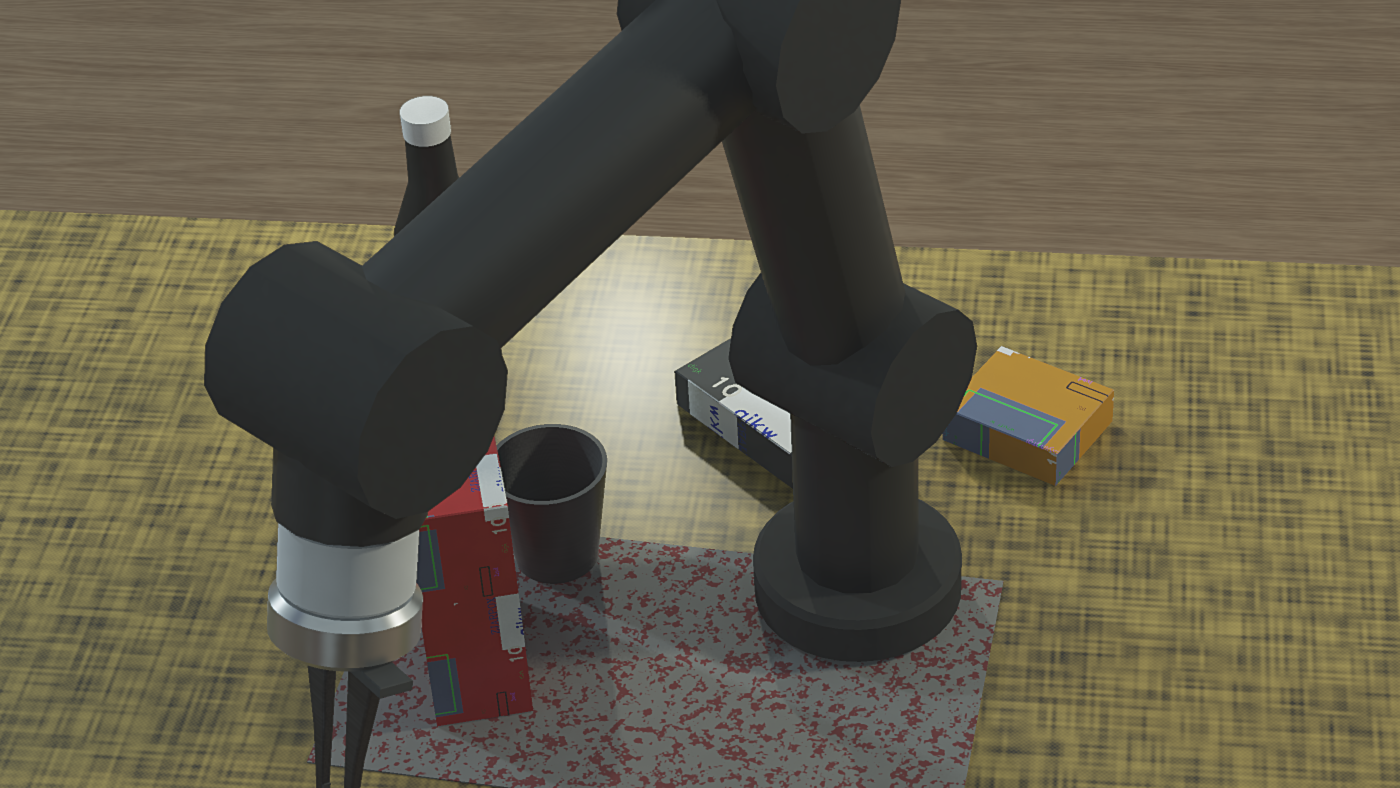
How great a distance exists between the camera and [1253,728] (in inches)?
67.20

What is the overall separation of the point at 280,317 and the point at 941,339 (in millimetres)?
445

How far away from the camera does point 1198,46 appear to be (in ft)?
11.189

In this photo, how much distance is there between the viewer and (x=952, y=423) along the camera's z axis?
189.7 cm

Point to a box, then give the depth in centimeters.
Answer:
(1030, 415), 188.4 centimeters

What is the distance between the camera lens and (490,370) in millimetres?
1365

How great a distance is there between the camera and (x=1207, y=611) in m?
1.781

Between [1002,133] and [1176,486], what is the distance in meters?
1.474

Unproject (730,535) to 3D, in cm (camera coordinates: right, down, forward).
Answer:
(1.9, 8.9, 185.4)

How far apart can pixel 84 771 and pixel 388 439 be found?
0.500 metres

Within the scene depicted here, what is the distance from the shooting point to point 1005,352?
1.933 metres

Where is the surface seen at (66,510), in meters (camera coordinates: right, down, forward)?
(-0.411, 0.076, 1.903)

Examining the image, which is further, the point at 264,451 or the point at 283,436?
the point at 264,451

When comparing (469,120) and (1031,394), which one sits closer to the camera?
(1031,394)

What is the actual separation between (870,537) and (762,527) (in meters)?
0.144

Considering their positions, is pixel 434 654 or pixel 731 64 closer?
pixel 731 64

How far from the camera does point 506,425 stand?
1.946m

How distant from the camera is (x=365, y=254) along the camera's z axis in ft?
6.876
